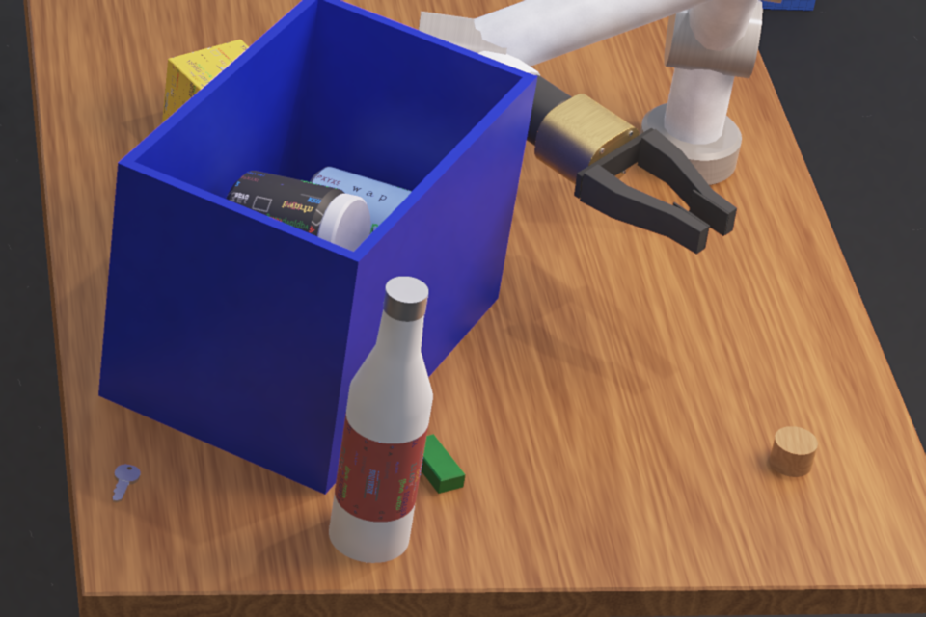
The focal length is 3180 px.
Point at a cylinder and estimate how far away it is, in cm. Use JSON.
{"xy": [793, 451], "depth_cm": 247.3}
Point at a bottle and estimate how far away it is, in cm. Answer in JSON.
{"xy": [384, 434], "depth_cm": 226.6}
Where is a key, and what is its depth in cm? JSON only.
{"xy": [124, 480], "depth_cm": 237.1}
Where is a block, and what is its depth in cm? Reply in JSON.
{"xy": [441, 467], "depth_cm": 241.5}
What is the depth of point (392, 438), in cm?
226.8
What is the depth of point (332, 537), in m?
2.349
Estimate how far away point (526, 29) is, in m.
2.592
